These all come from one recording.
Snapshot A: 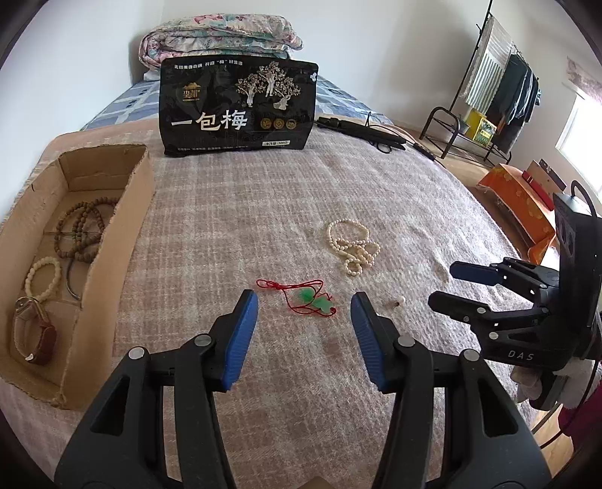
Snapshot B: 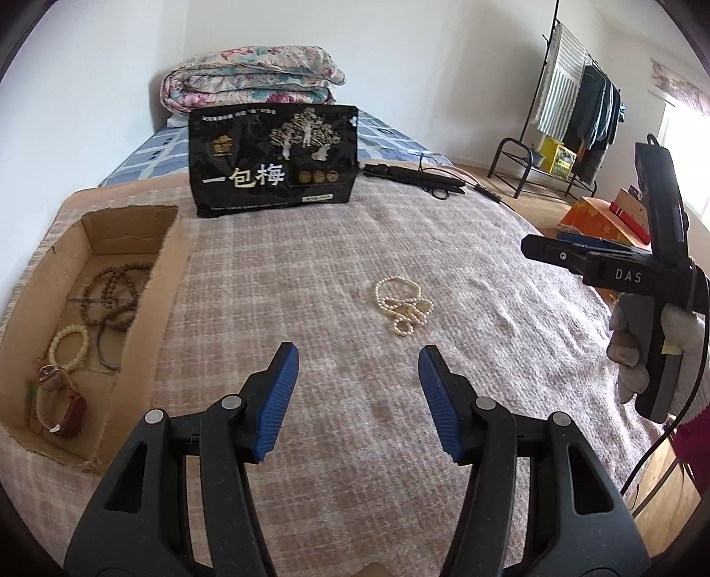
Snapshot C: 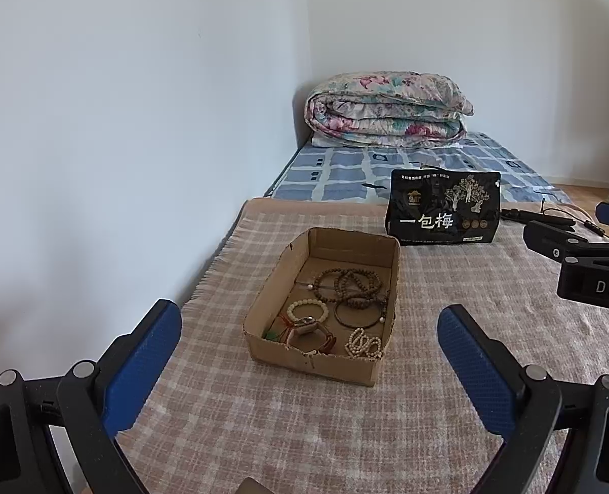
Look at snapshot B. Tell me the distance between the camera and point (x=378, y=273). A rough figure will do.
Point (x=378, y=273) has a depth from the camera of 30 centimetres.
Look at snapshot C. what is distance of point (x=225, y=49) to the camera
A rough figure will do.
The distance between the lens and point (x=225, y=49) is 57 centimetres.
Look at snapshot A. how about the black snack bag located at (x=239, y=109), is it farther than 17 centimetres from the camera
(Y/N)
Y
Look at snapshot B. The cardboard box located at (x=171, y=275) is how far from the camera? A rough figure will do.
The camera is separated from the cardboard box located at (x=171, y=275) by 21 centimetres.
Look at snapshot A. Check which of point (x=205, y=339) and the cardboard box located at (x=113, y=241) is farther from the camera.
When point (x=205, y=339) and the cardboard box located at (x=113, y=241) are compared by camera distance, the farther is the cardboard box located at (x=113, y=241).
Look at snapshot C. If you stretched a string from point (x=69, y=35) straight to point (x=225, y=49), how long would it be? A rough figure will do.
In the real scene, point (x=69, y=35) and point (x=225, y=49) are separated by 43 centimetres, point to point.
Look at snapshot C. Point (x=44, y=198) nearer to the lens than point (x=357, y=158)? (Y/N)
Y
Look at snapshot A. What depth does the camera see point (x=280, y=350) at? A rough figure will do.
The camera sees point (x=280, y=350) at a depth of 16 centimetres.
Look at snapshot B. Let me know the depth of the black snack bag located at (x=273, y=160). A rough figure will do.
Relative to the camera, the black snack bag located at (x=273, y=160) sits at a depth of 33 centimetres.
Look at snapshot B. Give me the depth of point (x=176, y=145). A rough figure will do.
From where the picture was taken, point (x=176, y=145) is about 62 centimetres away.
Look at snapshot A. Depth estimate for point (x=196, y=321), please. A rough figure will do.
From the look of it, point (x=196, y=321) is 16 centimetres from the camera.
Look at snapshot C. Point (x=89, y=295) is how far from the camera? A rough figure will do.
Seen from the camera, point (x=89, y=295) lies at a depth of 30 centimetres.
